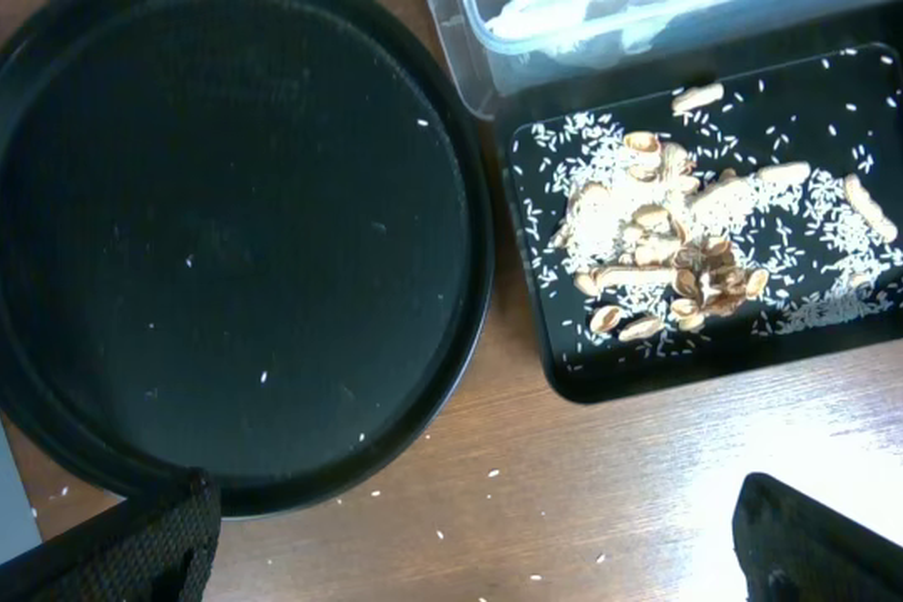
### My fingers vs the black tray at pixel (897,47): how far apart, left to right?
With respect to the gripper tips, the lateral displacement of the black tray at pixel (897,47) is 26.2 centimeters right.

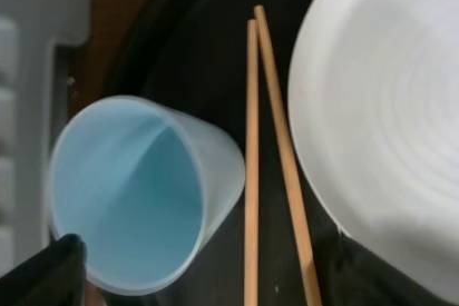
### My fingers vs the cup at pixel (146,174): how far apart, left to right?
With respect to the gripper tips, the lateral displacement of the cup at pixel (146,174) is 3.3 centimeters left.

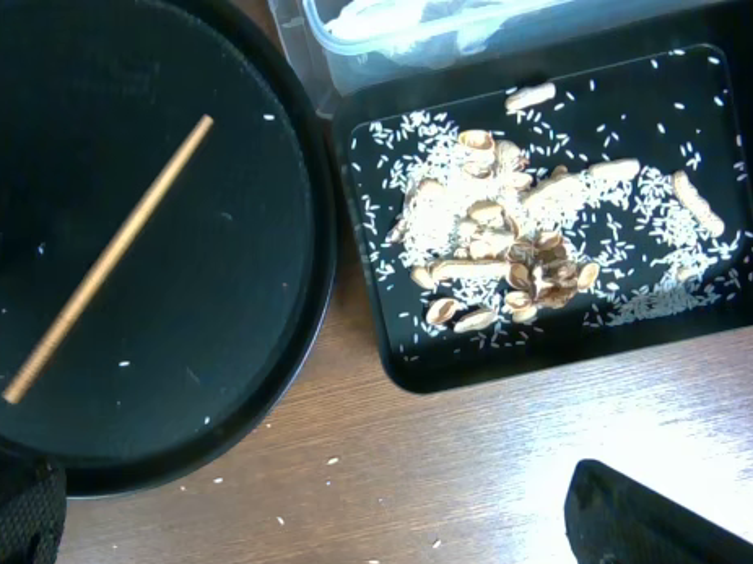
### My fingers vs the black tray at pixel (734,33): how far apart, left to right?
With respect to the gripper tips, the lateral displacement of the black tray at pixel (734,33) is 26.2 centimeters right.

